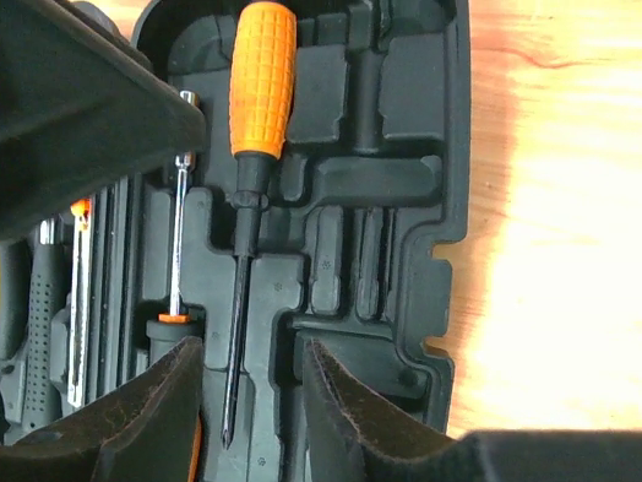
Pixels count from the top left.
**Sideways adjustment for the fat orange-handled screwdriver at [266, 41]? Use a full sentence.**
The lateral move that lines the hand up with the fat orange-handled screwdriver at [266, 41] is 4 millimeters right.

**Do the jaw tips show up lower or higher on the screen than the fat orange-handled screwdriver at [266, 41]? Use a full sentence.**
The jaw tips are lower in the camera image.

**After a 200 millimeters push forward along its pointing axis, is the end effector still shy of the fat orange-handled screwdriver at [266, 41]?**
No

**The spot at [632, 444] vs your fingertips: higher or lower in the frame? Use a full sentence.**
In the frame, the spot at [632, 444] appears lower than the fingertips.

